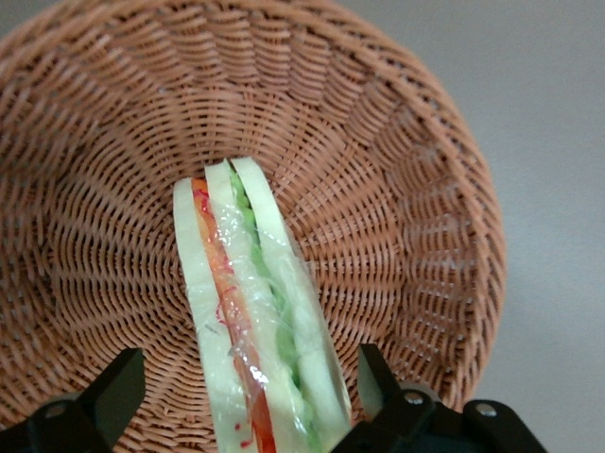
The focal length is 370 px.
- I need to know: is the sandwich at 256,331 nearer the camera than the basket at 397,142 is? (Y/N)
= Y
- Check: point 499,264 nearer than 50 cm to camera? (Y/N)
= Y
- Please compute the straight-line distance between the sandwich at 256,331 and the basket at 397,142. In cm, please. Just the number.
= 12.1
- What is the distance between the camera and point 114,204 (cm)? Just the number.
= 21.3
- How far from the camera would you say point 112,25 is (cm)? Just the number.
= 16.4
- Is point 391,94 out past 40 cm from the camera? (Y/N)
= N
